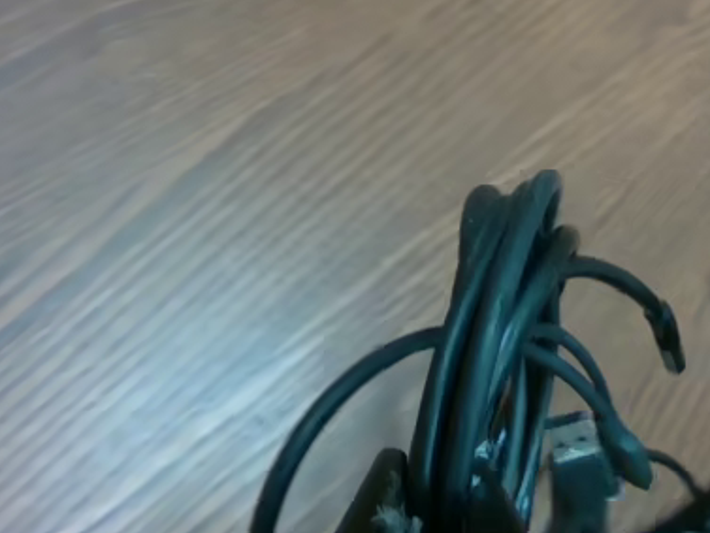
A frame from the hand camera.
Measure how far the point at (311,385) and the point at (46,319) are from each other.
A: 8.7 inches B: 5.2 inches C: 14.8 inches D: 25.0 inches
B
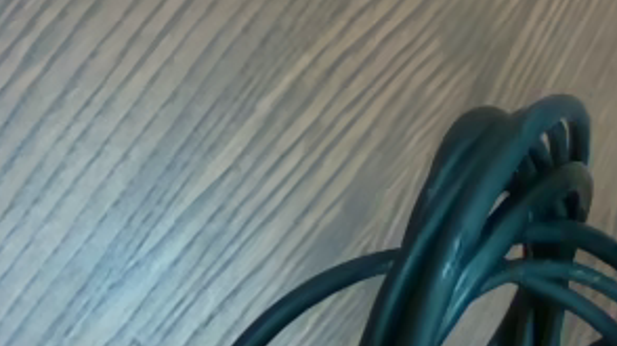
Measure how far the point at (586,99) and the point at (93,87) are from each other.
A: 9.2 inches B: 16.1 inches C: 5.3 inches
A
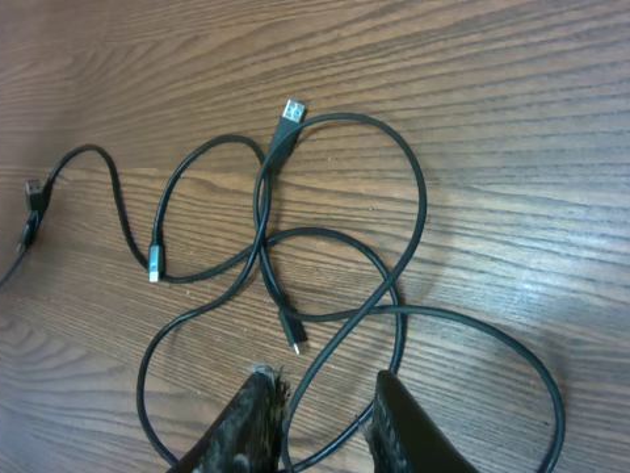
Measure how far the point at (324,389) and the point at (28,66) are from each other.
A: 20.2 inches B: 10.4 inches C: 39.1 inches
A
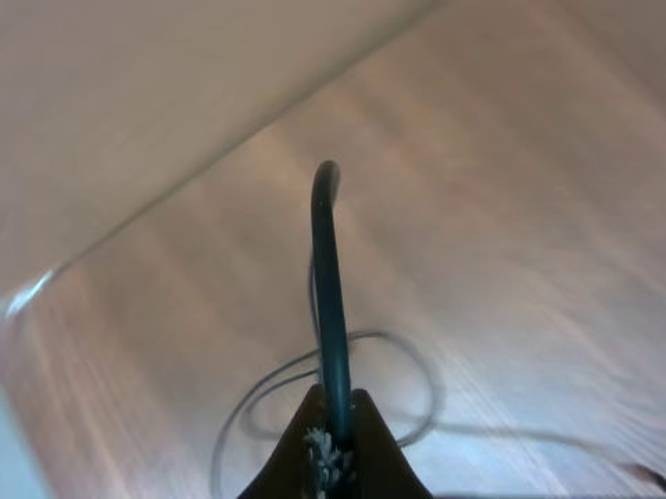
Measure how far the point at (566,237) and the point at (451,103) are from each other.
A: 8.3 inches B: 16.2 inches
A
